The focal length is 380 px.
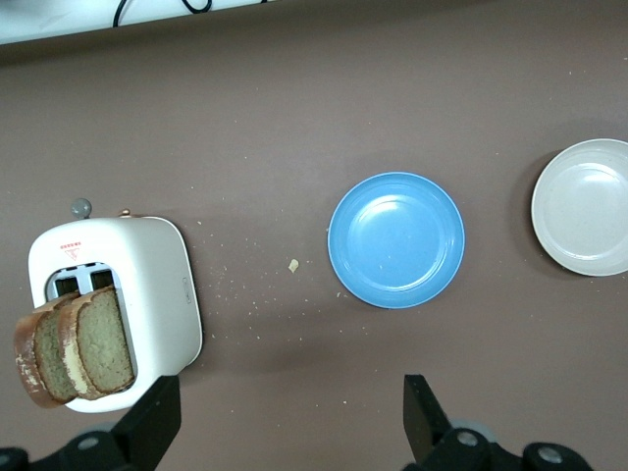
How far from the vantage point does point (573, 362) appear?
0.58 metres

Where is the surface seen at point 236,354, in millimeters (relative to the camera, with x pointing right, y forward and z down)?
(-124, 587, 178)

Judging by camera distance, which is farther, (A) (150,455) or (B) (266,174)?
(B) (266,174)

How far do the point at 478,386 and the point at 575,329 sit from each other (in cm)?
17.1

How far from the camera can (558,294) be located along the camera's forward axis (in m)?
0.57

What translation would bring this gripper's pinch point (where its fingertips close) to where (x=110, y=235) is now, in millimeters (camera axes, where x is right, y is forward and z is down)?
(-222, 260, -66)

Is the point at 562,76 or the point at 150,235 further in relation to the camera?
the point at 562,76

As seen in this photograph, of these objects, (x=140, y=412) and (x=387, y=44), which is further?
(x=387, y=44)

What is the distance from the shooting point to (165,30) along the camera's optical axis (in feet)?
1.88

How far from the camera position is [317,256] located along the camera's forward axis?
0.58 metres

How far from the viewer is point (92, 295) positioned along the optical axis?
400 mm

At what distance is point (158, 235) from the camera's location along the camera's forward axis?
502 millimetres

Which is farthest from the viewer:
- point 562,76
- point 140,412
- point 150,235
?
point 562,76

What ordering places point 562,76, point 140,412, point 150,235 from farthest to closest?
point 562,76, point 150,235, point 140,412

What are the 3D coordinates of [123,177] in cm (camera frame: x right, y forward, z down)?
(-29.9, 58.2, -9.6)

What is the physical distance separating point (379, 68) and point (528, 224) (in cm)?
32.6

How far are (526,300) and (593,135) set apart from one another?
10.53 inches

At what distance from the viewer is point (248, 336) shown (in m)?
0.59

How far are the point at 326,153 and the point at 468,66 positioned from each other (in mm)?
251

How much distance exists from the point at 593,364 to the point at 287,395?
1.548ft

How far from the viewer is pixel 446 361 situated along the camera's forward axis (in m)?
0.58

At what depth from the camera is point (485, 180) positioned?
0.57 m

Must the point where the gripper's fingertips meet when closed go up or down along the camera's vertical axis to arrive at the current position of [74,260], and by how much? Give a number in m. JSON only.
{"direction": "up", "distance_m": 0.039}

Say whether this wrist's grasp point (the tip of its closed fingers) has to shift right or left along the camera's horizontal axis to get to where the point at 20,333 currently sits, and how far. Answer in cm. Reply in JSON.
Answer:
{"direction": "left", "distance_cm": 27.6}

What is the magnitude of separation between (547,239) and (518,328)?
14.0 centimetres

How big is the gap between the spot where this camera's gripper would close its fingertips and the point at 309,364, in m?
0.44

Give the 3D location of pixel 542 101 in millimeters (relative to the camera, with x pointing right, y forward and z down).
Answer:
(338, 567, -208)
